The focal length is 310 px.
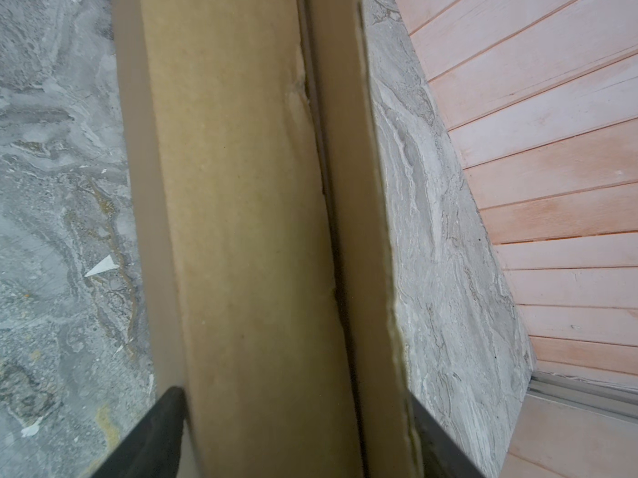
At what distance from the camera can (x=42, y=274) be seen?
17.1 cm

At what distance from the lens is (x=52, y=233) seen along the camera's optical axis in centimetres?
17.5

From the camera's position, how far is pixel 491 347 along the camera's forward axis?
1.720 ft

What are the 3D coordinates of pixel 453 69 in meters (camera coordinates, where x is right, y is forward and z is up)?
(0.189, 0.456, 0.229)

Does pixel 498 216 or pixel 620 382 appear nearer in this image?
pixel 498 216

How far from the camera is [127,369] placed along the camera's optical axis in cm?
19.8

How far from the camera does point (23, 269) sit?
165 millimetres

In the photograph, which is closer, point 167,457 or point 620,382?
point 167,457

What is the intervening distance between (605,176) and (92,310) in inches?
22.80

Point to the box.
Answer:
(247,198)

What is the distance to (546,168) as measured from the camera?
0.462 meters

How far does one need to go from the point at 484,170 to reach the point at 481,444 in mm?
380

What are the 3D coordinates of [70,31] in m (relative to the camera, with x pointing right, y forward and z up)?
(-0.171, 0.188, 0.135)

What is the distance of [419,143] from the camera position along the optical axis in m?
0.445

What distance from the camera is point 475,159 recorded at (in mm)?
506

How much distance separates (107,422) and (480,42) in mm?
552

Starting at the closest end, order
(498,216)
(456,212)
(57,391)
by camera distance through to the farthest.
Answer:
(57,391) < (456,212) < (498,216)

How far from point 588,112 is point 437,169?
0.562 feet
